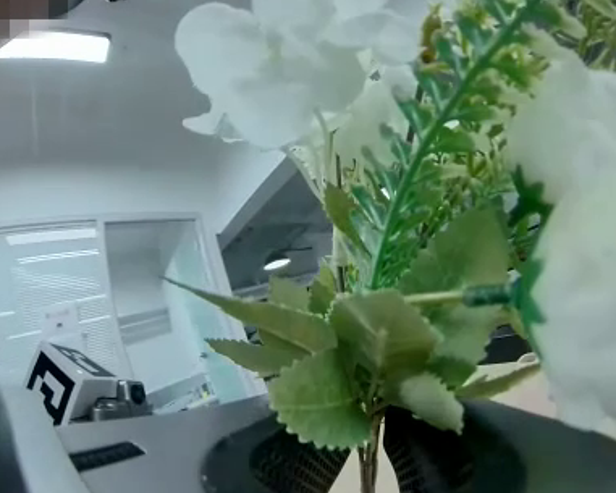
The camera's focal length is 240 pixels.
- which of the point at column 220, row 240 and the point at column 304, row 240 does the camera see from farther away
A. the point at column 220, row 240
B. the point at column 304, row 240
- B
- Can you tell how far the point at column 256, row 185 is from the camera?
A. 4.40 meters
B. 9.66 meters
C. 2.01 meters
- C
- Work out how far the point at column 383, row 472 is from the camera's viewpoint.
A. 0.32 meters
B. 0.72 meters
C. 0.48 meters
D. 0.21 meters
- A
- Say the depth of the point at column 168, row 215.
A. 2.28 meters
B. 1.29 meters
C. 4.03 meters
D. 0.73 meters
- A
